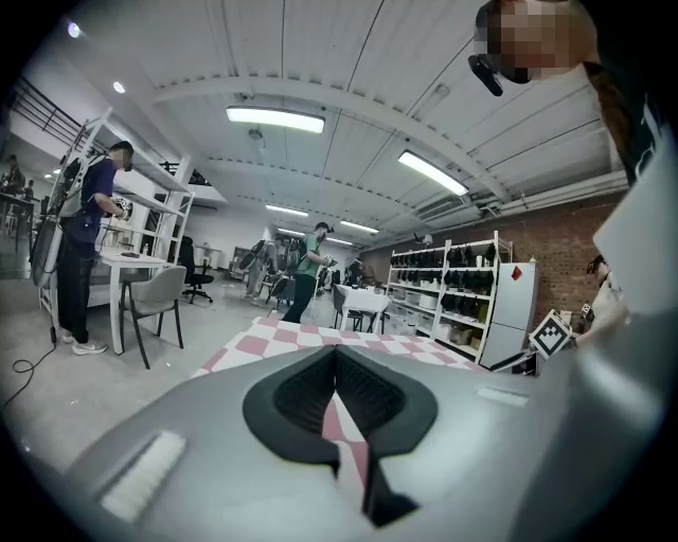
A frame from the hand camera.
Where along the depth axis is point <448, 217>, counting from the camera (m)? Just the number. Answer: 3.02
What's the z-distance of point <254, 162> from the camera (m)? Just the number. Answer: 2.82
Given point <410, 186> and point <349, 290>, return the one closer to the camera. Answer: point <349, 290>
